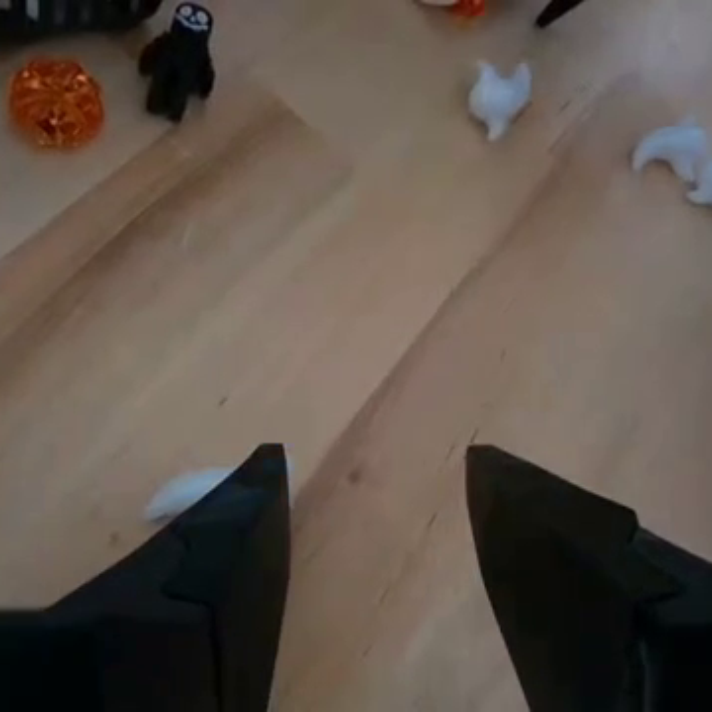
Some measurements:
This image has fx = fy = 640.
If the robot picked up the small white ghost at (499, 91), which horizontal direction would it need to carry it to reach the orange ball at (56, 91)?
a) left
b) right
a
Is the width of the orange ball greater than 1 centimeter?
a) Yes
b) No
a
